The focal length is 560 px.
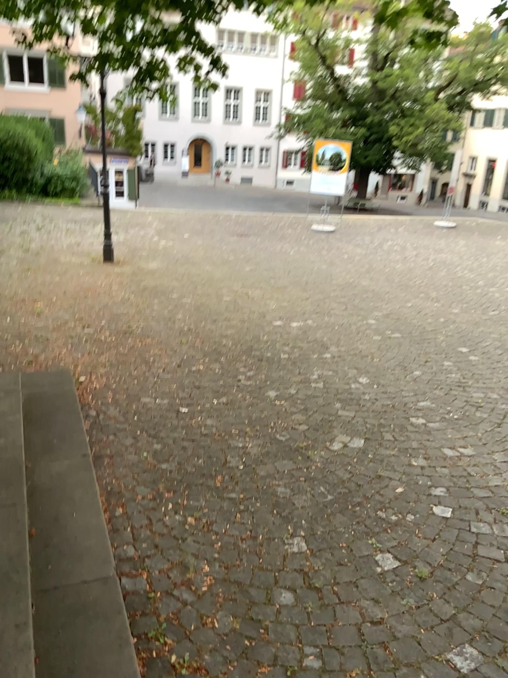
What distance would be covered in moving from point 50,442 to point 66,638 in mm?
1333

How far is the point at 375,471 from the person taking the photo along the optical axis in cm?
318

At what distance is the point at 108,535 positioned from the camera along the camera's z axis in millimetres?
2486

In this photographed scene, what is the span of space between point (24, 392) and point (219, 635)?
2031mm

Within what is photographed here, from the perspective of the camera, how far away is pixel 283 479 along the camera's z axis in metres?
3.06

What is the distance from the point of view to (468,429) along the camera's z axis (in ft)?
12.2

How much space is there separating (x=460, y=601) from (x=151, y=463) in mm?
1705

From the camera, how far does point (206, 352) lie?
4977 mm

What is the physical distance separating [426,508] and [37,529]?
6.06 ft

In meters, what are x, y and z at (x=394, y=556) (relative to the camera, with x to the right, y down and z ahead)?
(0.62, 0.97, 2.50)

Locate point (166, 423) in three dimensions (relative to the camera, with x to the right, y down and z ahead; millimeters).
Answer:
(-570, 558, 3631)

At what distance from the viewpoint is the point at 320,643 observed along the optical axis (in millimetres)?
2037

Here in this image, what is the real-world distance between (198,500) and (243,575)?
564 millimetres

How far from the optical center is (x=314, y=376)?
456cm

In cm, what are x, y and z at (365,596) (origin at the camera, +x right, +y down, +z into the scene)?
(44, 104, 227)

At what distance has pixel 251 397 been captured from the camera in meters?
4.08

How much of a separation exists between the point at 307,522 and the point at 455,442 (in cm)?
131

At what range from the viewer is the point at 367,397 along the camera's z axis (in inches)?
166
